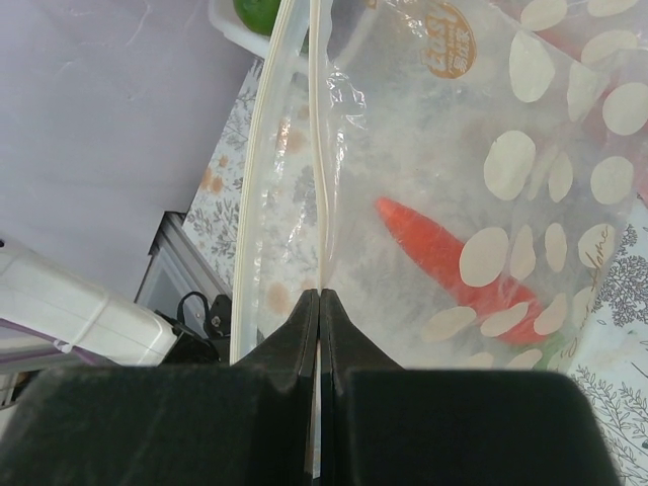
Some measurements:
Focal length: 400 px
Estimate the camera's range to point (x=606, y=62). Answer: 10.6 inches
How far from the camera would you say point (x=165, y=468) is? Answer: 1.1 inches
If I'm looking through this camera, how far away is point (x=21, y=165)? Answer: 20.7 inches
